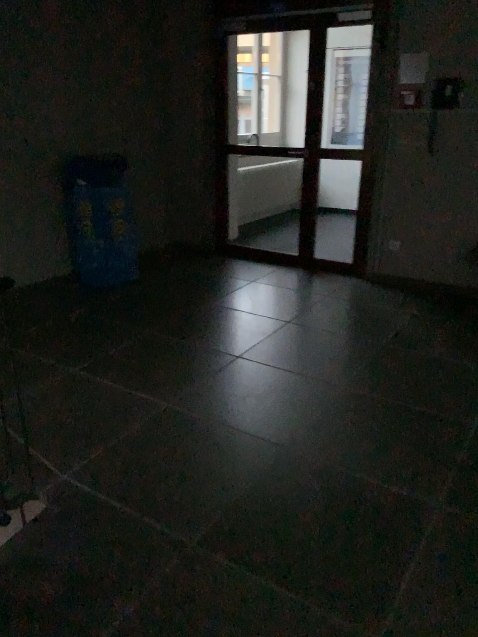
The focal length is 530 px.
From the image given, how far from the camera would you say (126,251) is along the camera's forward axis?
4.48 meters

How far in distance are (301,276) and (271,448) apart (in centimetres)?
259

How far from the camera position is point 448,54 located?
12.8ft

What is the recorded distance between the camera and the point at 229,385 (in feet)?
9.67

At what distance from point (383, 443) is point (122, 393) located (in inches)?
54.0

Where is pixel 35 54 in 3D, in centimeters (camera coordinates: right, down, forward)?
(-153, -194, 402)

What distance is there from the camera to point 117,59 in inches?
185

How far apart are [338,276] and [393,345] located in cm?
146

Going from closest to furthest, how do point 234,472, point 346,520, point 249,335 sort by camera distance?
point 346,520, point 234,472, point 249,335

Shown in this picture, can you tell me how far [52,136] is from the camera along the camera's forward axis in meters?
4.26

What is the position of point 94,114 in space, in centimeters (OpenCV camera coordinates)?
(-123, -169, 457)

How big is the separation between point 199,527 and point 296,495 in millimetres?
410

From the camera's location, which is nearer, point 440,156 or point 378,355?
point 378,355

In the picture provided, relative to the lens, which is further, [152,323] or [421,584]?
[152,323]

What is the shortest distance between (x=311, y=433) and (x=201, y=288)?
7.29 ft

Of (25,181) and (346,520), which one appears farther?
(25,181)

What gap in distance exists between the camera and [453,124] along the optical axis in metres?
4.02

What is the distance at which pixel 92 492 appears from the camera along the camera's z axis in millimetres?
2111

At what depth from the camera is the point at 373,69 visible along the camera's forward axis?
428cm

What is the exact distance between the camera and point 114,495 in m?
2.13

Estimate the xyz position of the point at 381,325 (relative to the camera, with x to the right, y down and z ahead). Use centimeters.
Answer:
(100, 10, 374)

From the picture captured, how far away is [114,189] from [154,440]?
243 centimetres

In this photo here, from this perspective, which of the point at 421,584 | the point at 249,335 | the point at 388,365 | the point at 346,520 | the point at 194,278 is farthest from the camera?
the point at 194,278
